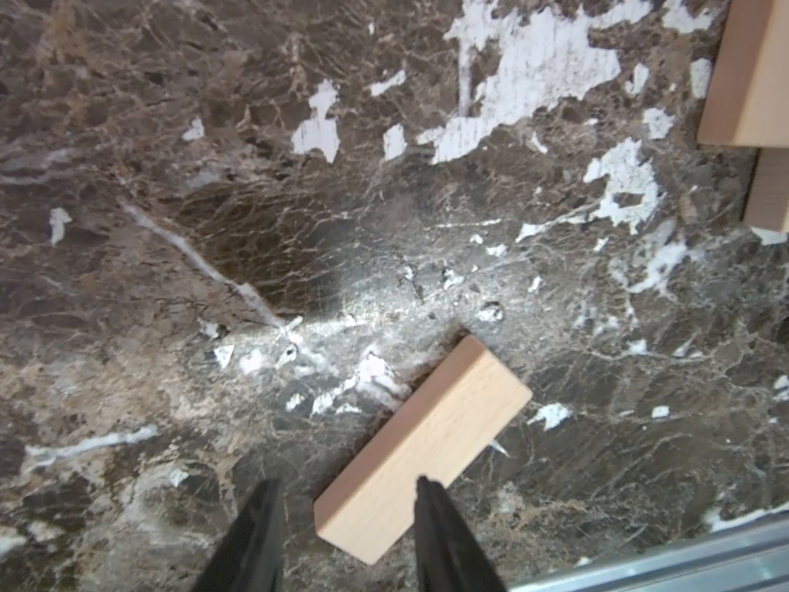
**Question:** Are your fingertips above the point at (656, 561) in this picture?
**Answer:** yes

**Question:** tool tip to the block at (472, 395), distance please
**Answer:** 6.7 centimeters

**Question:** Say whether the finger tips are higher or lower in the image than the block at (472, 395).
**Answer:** lower

